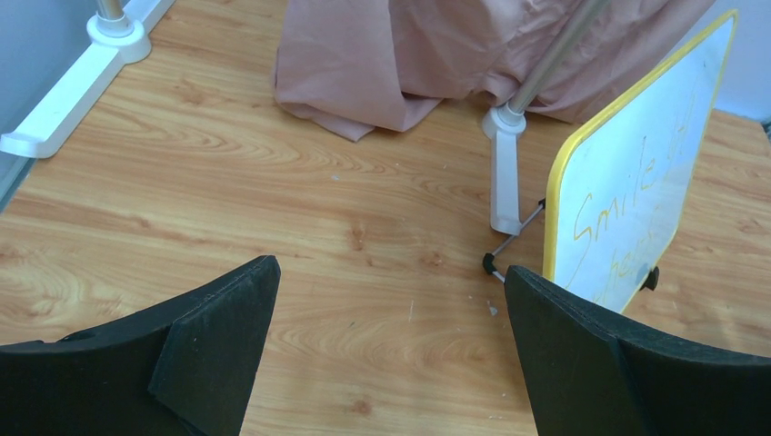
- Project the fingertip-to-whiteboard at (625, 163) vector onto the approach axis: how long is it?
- 132 mm.
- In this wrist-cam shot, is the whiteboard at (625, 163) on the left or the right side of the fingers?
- Right.
